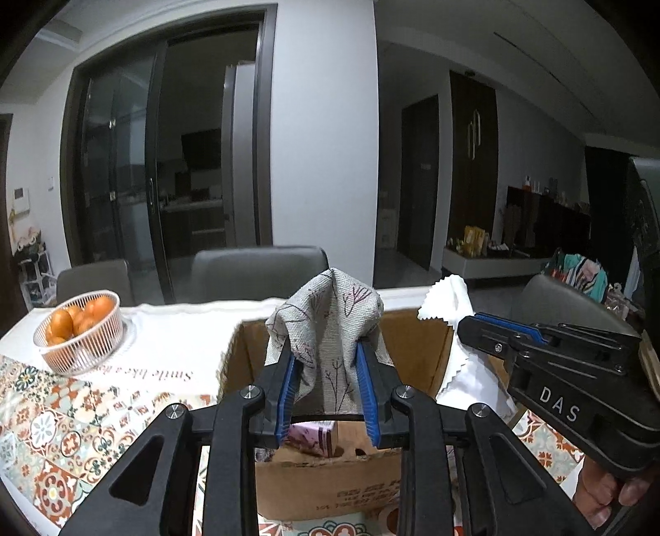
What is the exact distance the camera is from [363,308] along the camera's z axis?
0.112m

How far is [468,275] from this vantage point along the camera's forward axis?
2093 millimetres

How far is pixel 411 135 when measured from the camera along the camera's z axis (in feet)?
9.127

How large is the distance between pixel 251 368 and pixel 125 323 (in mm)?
461

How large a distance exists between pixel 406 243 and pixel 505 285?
1.461m

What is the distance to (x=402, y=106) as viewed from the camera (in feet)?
9.308

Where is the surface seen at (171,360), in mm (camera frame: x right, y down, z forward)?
(-274, 142, 370)

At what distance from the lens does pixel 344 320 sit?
0.368 ft

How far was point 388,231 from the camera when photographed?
11.542 ft

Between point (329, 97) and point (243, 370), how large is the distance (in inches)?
54.35

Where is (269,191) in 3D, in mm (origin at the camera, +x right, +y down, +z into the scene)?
(-303, -472, 1260)

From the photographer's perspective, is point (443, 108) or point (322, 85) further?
point (443, 108)

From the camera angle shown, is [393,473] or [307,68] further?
[307,68]

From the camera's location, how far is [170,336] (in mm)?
437

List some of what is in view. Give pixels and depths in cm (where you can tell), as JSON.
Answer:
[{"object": "counter", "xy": [83, 421]}, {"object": "pink packet", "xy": [312, 439], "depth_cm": 21.7}, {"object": "patterned cloth", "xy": [326, 326], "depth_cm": 11.2}, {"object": "cardboard box", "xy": [330, 483], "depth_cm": 11.3}]

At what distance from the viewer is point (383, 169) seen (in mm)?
3428

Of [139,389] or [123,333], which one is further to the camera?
[123,333]

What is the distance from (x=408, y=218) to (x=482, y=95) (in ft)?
6.310
